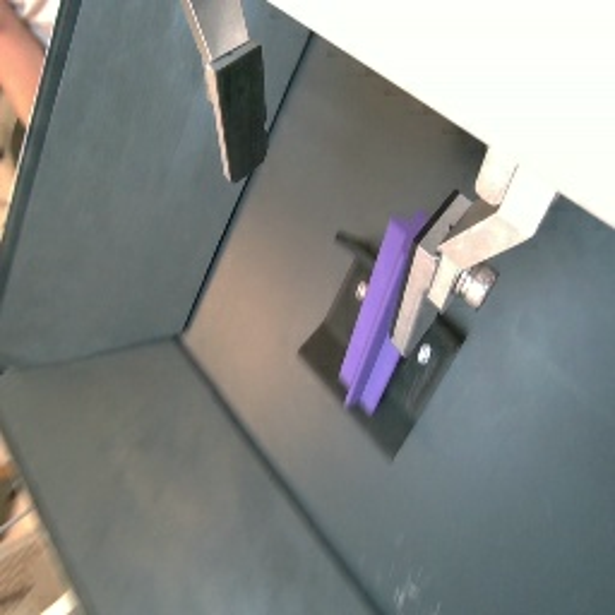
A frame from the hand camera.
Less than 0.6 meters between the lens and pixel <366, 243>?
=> yes
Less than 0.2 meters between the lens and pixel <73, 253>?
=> no
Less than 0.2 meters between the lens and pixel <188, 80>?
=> no
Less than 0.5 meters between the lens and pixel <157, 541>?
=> yes
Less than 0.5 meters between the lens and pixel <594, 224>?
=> yes
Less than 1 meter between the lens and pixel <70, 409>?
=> yes
